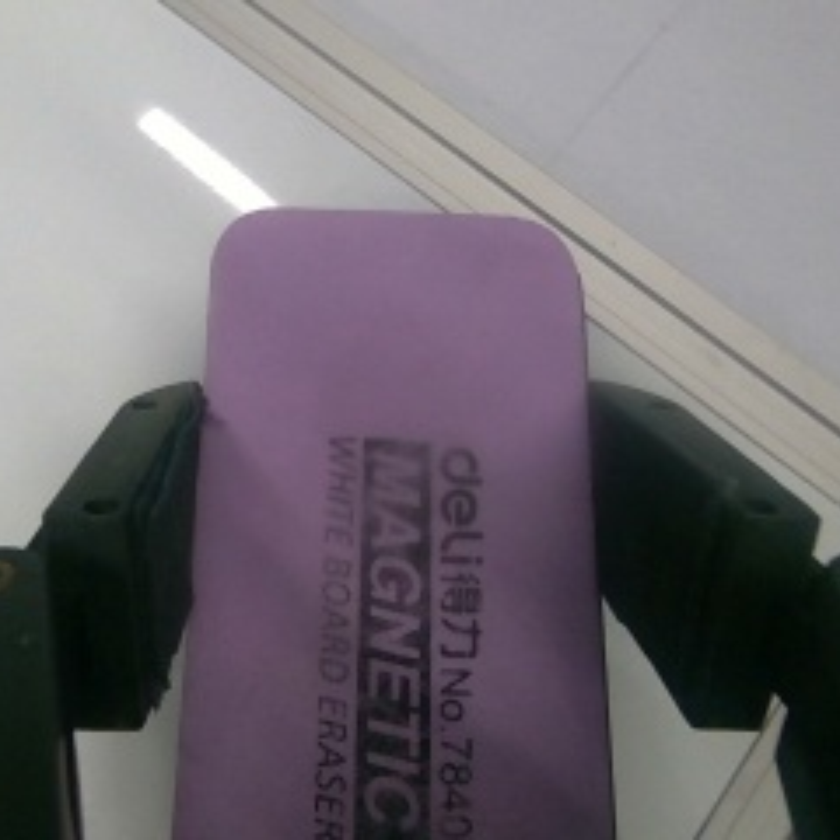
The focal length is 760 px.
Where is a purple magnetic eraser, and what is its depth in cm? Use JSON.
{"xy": [397, 673], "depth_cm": 8.0}
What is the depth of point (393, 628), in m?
0.081
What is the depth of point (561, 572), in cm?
8.3
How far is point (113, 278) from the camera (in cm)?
13.2
